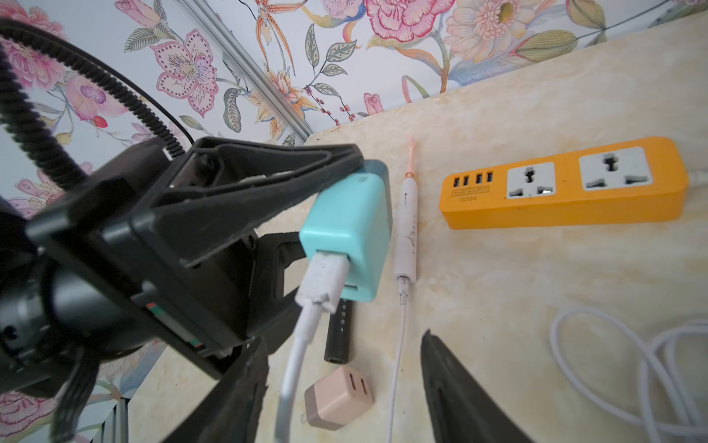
(1) Which is safer from a crop that removes the bottom part of the photo, the black cylinder at (339, 333) or the teal adapter at (347, 214)?
Solution: The teal adapter
(2) Imagine walking toward the camera from a point far beyond both objects along its line of sight. Which would you reach first, the teal adapter at (347, 214) or the black cylinder at (339, 333)?
Solution: The black cylinder
